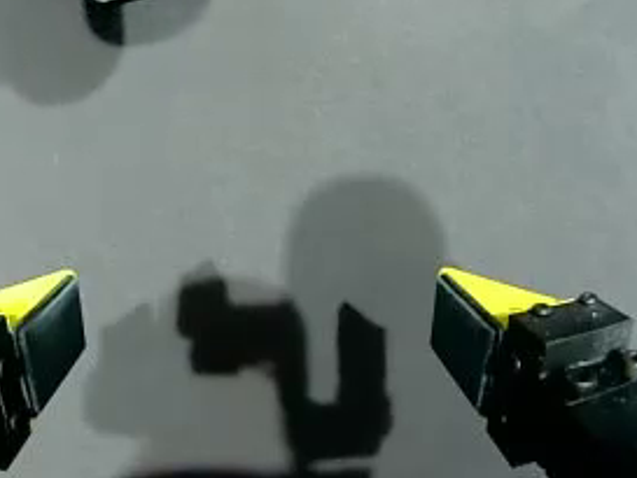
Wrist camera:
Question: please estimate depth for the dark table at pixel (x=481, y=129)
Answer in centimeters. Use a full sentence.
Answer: The dark table at pixel (x=481, y=129) lies at roughly 24 cm from the camera.

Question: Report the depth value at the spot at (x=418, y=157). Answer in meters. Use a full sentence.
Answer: The spot at (x=418, y=157) sits 0.24 m from the camera.

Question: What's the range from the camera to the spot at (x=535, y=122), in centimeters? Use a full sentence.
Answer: Relative to the camera, the spot at (x=535, y=122) sits at a depth of 24 cm.

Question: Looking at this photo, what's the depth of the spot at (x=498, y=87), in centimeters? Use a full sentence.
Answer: Looking through the camera, the spot at (x=498, y=87) is about 24 cm away.

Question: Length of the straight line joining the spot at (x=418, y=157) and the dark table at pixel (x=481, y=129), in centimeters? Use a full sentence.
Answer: The spot at (x=418, y=157) and the dark table at pixel (x=481, y=129) sit about 4 cm from each other.

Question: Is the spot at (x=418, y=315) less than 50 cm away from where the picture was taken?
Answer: yes

